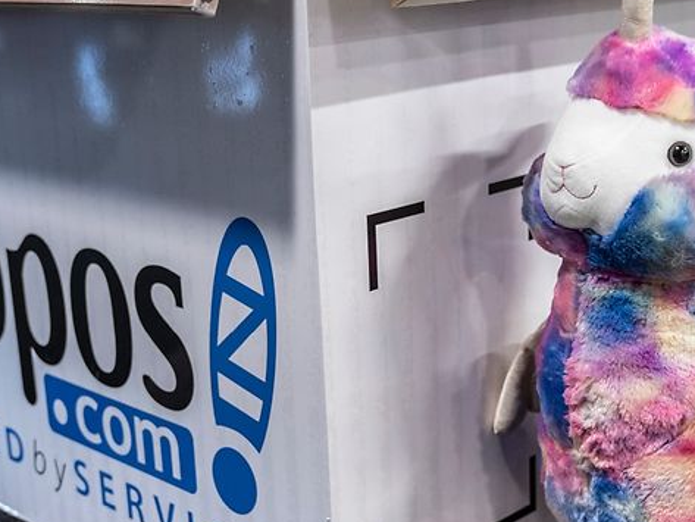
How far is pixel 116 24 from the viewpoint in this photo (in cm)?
96

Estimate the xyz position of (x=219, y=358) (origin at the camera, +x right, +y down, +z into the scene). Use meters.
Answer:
(-0.10, 0.08, 0.93)

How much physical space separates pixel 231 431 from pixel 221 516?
0.09 metres

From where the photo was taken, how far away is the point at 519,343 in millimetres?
1002

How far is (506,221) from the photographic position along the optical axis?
97cm

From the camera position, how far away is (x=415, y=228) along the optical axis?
2.95 feet

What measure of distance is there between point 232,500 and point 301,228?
27cm

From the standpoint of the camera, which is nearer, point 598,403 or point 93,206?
point 598,403

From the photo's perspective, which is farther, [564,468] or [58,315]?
[58,315]

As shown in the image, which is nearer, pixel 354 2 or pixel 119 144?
pixel 354 2

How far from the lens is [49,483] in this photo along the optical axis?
1167mm

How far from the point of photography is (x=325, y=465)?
2.84ft

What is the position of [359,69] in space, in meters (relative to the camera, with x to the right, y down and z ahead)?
(0.01, -0.14, 0.83)

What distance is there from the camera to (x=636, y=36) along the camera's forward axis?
82 centimetres

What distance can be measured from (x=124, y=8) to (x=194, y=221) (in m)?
0.21

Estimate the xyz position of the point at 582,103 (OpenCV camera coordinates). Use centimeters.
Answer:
(17, -11, 83)

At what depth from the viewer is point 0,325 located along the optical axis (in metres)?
1.17

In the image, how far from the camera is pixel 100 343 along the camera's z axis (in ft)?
3.46

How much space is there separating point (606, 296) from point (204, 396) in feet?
1.13

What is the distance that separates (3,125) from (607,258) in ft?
1.97

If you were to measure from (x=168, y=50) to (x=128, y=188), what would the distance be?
134 millimetres
